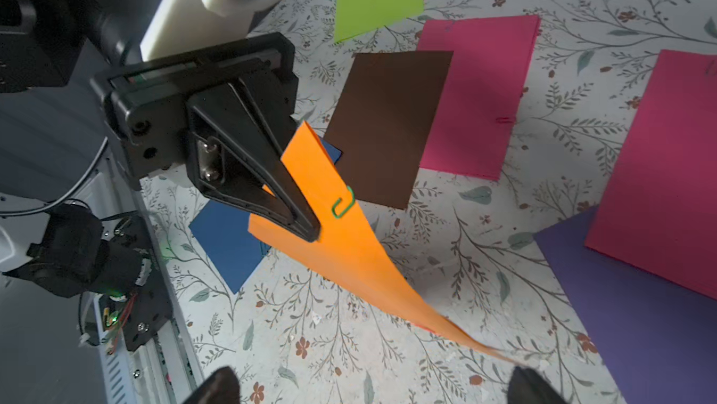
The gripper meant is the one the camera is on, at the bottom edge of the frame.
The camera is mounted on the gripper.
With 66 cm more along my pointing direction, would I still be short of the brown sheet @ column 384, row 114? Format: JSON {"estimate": false}
